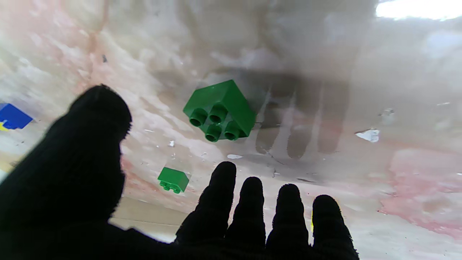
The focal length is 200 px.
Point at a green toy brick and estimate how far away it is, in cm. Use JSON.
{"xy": [218, 112], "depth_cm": 11.1}
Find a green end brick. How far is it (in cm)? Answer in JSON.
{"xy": [174, 179], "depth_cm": 27.2}
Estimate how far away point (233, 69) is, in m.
0.110
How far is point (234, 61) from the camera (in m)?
0.106
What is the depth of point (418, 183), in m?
0.147
